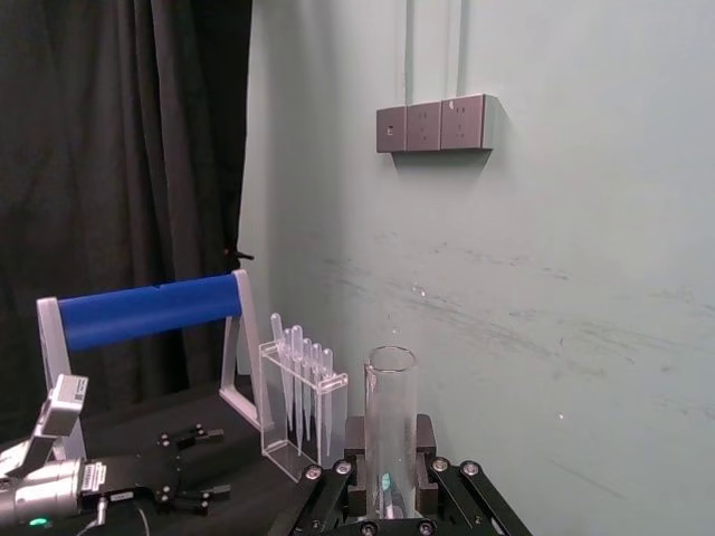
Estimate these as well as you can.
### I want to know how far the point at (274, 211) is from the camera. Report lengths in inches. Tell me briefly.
Close to 53.7 in.

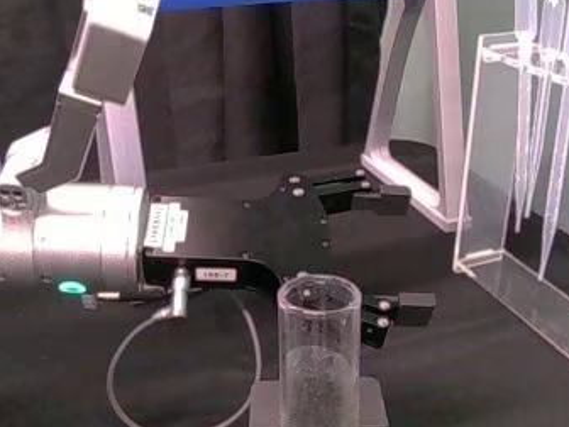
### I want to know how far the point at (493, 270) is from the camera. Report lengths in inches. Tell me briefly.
Close to 20.8 in.

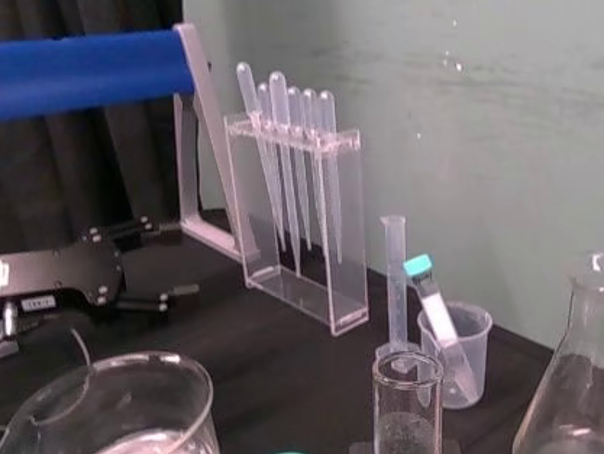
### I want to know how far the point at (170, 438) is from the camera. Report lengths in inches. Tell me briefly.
Close to 12.4 in.

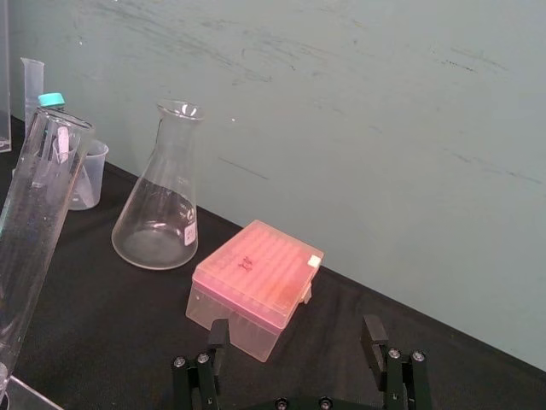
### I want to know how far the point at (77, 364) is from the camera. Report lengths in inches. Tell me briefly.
Close to 8.8 in.

